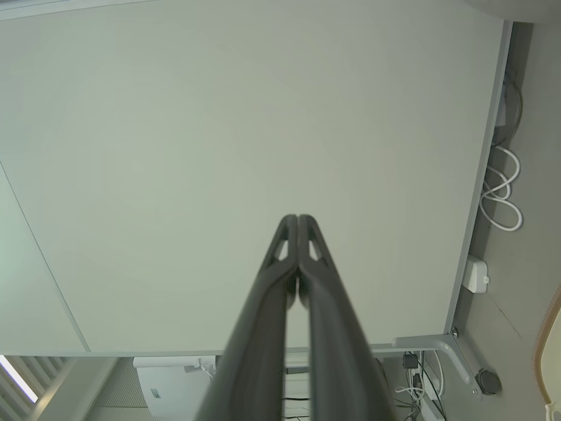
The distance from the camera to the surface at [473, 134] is 606 millimetres.
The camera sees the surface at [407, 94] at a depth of 580 millimetres.
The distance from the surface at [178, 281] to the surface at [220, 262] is 139 millimetres.
